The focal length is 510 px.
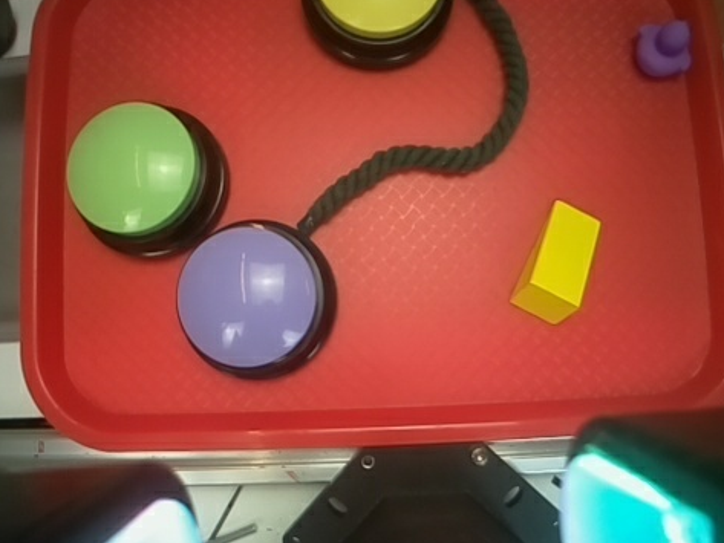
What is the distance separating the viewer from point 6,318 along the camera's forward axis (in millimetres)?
296

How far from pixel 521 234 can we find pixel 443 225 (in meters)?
0.046

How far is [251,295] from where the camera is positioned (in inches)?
10.01

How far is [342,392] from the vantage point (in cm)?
28.4

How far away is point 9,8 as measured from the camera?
31.9cm

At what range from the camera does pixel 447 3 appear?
0.984 ft

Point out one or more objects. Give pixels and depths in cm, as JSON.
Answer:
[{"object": "tiny purple rubber duck", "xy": [665, 48], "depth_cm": 29.3}]

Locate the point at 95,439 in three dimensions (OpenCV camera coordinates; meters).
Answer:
(-0.147, 0.092, 0.272)

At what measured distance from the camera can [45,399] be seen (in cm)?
27.2

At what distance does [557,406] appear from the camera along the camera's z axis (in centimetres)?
27.7

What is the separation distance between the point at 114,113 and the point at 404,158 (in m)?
0.158

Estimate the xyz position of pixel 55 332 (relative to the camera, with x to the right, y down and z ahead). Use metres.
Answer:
(-0.175, 0.034, 0.287)

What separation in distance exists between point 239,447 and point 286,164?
0.163 meters

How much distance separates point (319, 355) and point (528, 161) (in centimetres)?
16.9

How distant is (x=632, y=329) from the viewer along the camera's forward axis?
286 millimetres
